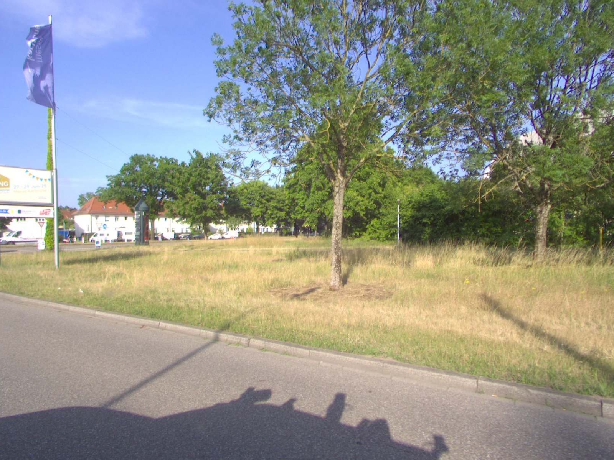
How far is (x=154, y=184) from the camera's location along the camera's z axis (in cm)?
5937

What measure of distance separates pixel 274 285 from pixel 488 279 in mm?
6355

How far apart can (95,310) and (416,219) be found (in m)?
24.2

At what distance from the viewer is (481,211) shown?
27137mm

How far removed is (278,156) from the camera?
1382 centimetres

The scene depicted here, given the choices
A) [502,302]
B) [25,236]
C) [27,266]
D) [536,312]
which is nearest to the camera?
[536,312]

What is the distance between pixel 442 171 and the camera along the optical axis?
18.0 metres

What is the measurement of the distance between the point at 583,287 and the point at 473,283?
2.39m

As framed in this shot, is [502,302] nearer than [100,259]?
Yes

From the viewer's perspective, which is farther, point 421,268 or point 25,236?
point 25,236

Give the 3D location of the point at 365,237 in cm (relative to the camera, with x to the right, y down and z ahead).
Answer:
(515, 69, 3351)

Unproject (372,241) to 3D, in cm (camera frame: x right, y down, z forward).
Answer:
(543, 93, 3157)

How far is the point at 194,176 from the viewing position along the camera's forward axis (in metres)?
46.3

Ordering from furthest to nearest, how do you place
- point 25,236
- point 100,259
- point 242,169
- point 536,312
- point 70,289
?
point 25,236
point 100,259
point 242,169
point 70,289
point 536,312

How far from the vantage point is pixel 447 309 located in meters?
7.82

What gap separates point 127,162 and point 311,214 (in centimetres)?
3539

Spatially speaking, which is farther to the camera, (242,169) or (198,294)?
(242,169)

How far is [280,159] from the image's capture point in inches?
535

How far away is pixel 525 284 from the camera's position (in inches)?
391

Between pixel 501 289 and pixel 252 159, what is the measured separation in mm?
8594

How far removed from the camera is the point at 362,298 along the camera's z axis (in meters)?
9.26

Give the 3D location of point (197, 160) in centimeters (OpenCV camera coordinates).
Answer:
(-1379, -844, 4701)

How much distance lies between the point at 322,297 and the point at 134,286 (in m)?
5.67
